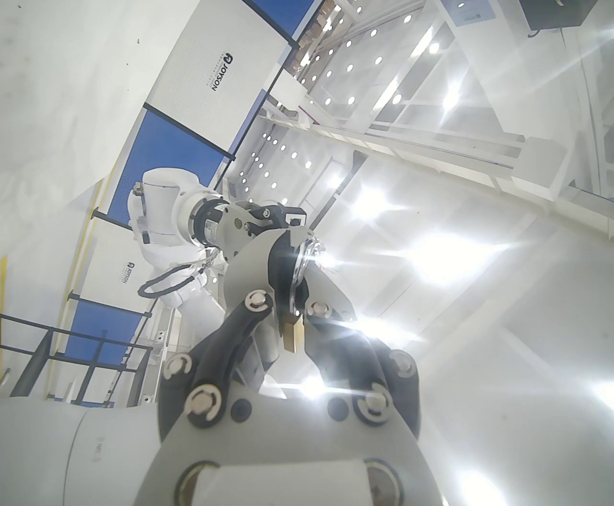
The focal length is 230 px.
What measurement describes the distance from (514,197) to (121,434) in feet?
18.366

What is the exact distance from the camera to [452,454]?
10.188 feet

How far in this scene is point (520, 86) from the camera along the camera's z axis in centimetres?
277.8

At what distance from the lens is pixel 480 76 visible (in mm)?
3135

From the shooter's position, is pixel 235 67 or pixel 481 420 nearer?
pixel 235 67

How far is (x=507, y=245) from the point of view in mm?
3708

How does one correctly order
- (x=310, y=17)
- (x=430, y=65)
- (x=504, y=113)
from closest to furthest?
(x=310, y=17)
(x=504, y=113)
(x=430, y=65)

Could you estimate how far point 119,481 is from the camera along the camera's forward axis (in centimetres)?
31.8

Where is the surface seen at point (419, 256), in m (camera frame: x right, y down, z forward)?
(2.443, 0.057, 4.555)

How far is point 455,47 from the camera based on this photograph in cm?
407.6

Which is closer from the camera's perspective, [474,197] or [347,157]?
[474,197]

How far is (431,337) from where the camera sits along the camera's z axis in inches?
159.39

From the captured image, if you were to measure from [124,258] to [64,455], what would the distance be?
3638 millimetres

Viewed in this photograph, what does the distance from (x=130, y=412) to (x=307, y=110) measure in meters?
7.421

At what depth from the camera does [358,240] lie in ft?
18.310

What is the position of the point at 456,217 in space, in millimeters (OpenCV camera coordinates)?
(3073, -698, 4359)

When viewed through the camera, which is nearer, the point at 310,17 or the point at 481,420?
the point at 310,17

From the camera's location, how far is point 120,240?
3.100 meters

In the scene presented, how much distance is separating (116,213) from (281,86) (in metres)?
4.842

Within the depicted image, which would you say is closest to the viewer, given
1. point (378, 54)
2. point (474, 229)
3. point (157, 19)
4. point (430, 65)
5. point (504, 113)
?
point (157, 19)

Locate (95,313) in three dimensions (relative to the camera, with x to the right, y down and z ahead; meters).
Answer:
(-3.290, 0.972, 3.555)

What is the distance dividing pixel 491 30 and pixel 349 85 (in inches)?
179.01

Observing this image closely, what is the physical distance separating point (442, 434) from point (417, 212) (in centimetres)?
397.7
